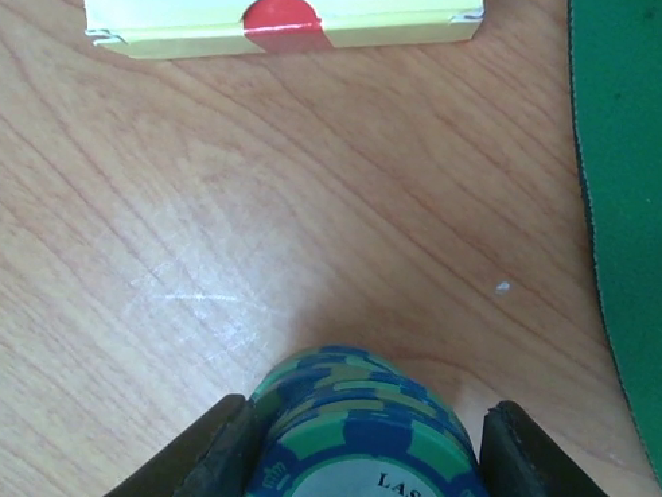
Guess how far the worktop seen at column 179, row 230 is from the lens.
[A] 180 mm
[B] 115 mm
B
does the card box seen at column 287, row 2 sit further than 30 mm away from the lens
[A] No
[B] Yes
B
At what distance from the camera does pixel column 259, row 337 appear?
[A] 34 mm
[B] 63 mm
[C] 116 mm
C
What's the distance to pixel column 497, row 173 from the camera position?
[A] 56 mm
[B] 30 mm
[C] 102 mm
[D] 188 mm
C
quick q: pixel column 176, row 163 farther from cam than pixel column 271, row 38?
[A] No
[B] Yes
B
At what distance from the camera does pixel column 600, row 139 appear?
[A] 60 mm
[B] 97 mm
[C] 23 mm
[D] 37 mm
B
How far is the worktop seen at column 179, row 230 from the card box seen at column 287, row 2?
[A] 53 mm
[B] 102 mm
A
